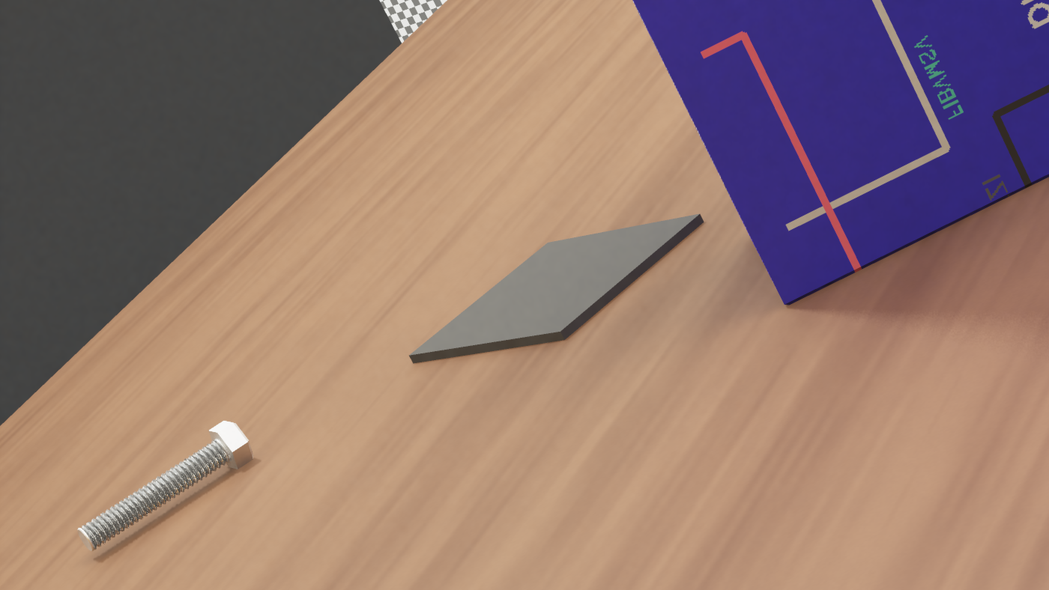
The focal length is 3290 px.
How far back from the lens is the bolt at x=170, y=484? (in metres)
Looks like 0.701m.
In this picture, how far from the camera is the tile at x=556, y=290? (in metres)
Roughly 0.709m.
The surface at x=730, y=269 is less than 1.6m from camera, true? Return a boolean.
True
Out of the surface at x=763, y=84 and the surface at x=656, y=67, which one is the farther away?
The surface at x=656, y=67 is the farther one.
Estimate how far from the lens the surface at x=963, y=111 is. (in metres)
0.622m from the camera.
